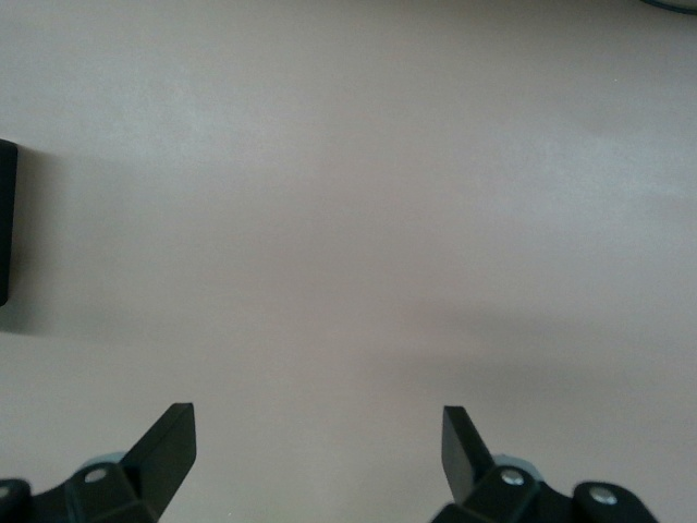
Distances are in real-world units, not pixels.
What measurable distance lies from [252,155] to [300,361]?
0.951 ft

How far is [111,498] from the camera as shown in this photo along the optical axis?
99mm

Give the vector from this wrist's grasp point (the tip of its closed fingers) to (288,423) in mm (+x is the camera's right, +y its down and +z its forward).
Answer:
(-81, 173, 447)

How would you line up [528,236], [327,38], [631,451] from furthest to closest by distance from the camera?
[631,451]
[528,236]
[327,38]

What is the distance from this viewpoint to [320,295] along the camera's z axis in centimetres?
58.4

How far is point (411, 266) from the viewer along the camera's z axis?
58.0 centimetres

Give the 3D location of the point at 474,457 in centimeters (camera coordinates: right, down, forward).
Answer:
(3.4, 5.3, 11.5)

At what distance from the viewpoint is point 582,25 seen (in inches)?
21.16

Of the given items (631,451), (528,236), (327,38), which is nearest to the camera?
(327,38)

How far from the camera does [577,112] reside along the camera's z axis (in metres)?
0.553

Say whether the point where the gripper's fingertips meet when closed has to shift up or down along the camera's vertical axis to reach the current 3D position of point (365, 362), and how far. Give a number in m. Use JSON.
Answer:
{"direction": "down", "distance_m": 0.081}

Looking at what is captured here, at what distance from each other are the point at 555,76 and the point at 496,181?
154 millimetres

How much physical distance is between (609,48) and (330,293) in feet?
1.598

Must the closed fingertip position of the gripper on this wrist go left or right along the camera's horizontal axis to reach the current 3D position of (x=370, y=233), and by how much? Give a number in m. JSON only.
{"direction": "right", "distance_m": 0.037}

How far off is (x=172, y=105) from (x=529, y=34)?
18.52 inches

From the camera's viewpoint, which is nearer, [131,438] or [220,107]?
[220,107]

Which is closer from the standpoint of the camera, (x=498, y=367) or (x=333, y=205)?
(x=333, y=205)

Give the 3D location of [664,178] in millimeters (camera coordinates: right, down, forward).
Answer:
(427, -116, 568)

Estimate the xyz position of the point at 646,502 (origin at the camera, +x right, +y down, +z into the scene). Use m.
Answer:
(0.451, 0.366, 0.639)

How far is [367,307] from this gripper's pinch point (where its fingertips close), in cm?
42.5

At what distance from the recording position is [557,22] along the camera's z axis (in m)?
0.536

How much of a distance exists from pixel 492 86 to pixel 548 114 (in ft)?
0.274

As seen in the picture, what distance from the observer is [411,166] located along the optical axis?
22.05 inches

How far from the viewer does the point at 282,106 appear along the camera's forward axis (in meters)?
0.546

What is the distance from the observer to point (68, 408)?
1.973ft

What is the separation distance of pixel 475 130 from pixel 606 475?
0.550 metres

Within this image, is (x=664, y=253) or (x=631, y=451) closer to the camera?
(x=664, y=253)
